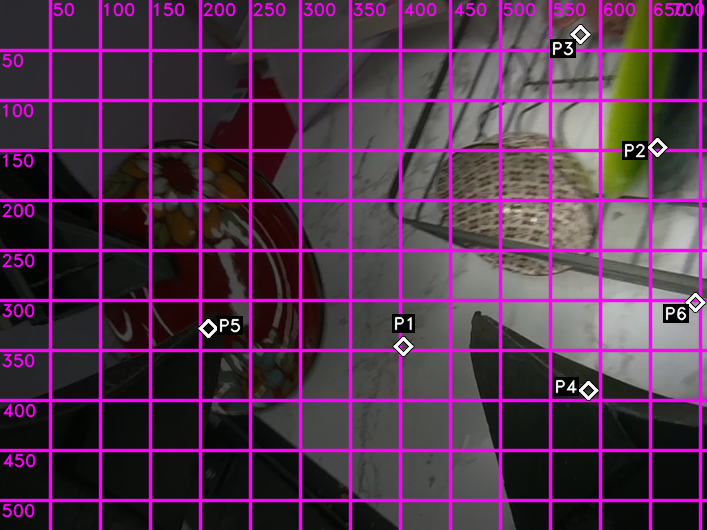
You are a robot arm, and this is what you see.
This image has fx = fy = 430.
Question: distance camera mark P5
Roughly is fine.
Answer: 134 mm.

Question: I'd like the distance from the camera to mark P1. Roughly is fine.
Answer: 414 mm.

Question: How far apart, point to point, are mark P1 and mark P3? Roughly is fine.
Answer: 349 mm.

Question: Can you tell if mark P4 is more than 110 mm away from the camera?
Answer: No.

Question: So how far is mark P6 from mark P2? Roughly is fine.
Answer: 118 mm.

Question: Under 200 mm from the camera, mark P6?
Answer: No.

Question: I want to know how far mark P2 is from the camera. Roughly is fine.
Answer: 243 mm.

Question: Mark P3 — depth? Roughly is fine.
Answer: 416 mm.

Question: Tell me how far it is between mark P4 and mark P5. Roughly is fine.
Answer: 104 mm.

